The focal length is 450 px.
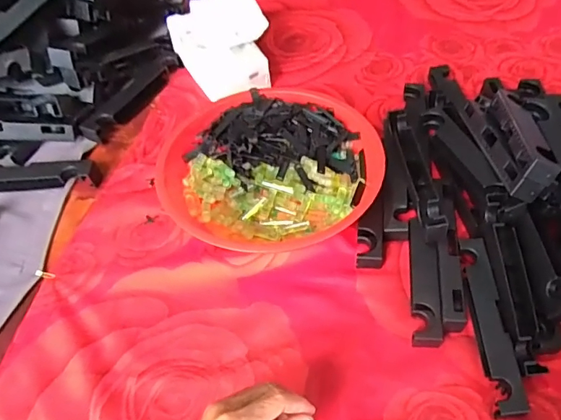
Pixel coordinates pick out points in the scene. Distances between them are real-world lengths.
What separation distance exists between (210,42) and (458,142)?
39.2 cm

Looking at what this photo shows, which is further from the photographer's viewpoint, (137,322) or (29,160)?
(29,160)

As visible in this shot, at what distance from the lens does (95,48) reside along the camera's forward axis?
2.343 feet

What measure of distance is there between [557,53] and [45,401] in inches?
34.87

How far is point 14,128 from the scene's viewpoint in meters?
0.685

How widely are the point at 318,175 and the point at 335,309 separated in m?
0.170

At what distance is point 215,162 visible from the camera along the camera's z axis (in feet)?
1.911

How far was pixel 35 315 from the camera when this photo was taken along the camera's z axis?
535mm

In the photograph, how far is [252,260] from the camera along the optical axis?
1.759ft

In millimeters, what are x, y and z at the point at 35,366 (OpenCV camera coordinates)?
(-242, 161, 489)

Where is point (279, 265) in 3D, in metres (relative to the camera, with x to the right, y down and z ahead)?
(0.002, 0.067, 0.529)

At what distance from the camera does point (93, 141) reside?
0.713m

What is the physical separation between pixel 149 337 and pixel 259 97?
321 mm

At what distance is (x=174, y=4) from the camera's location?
3.007 ft

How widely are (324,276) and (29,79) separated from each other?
0.492 m

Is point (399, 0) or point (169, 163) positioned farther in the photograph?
point (399, 0)

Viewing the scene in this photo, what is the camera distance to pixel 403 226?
0.527 metres

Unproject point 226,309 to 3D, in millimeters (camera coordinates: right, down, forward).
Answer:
(-56, 112, 509)

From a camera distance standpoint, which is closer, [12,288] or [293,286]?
[293,286]

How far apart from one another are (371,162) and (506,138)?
0.157 m

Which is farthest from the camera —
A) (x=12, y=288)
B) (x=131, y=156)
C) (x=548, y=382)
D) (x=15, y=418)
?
(x=131, y=156)

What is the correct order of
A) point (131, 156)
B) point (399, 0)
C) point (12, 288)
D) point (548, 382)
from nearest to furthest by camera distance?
point (548, 382) → point (12, 288) → point (131, 156) → point (399, 0)

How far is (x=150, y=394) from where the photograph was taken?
0.457 meters
